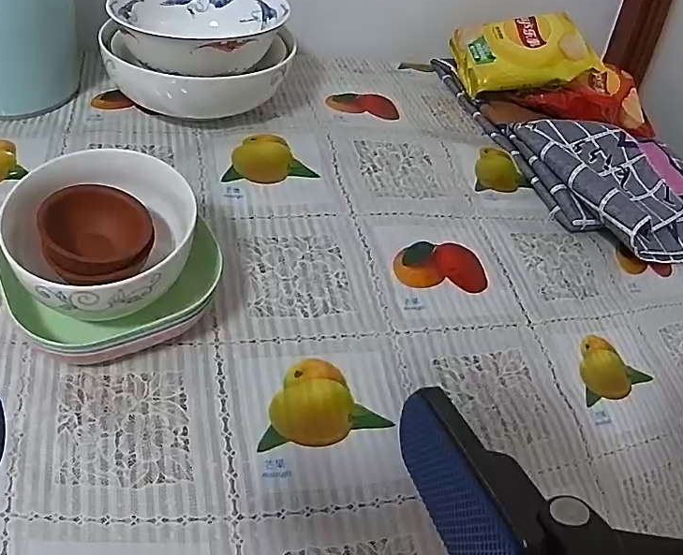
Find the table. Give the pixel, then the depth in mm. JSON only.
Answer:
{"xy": [305, 525], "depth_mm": 296}

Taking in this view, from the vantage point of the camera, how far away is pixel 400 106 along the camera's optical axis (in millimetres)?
625

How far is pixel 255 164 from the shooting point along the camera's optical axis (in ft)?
1.596

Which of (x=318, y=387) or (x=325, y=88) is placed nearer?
(x=318, y=387)

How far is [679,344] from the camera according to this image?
1.524 ft

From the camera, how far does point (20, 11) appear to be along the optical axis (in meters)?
0.407

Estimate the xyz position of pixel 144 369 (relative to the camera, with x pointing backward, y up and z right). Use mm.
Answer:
(-336, -58, -119)

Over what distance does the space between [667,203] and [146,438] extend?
0.570 meters

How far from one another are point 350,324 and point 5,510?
0.252 meters

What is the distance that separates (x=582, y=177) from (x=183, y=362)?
1.298 ft

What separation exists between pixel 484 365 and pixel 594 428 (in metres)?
0.098

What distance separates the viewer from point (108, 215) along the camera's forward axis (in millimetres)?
341

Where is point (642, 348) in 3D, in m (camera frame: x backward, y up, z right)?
(-0.453, -0.064, 0.267)

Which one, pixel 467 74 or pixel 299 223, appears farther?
pixel 467 74

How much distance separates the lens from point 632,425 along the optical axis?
0.394m

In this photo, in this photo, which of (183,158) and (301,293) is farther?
(183,158)

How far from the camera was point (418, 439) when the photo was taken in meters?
0.116

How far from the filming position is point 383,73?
0.673m
